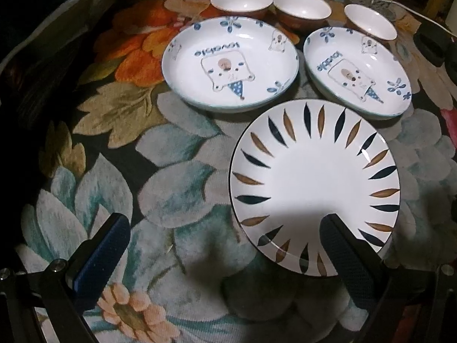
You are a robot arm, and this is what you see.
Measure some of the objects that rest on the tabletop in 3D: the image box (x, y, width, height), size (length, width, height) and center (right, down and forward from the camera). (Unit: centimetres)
1. white bear print bowl: [161, 16, 138, 97], [17.9, 17.4, 3.9], [0.2, -15.6, 30.0] cm

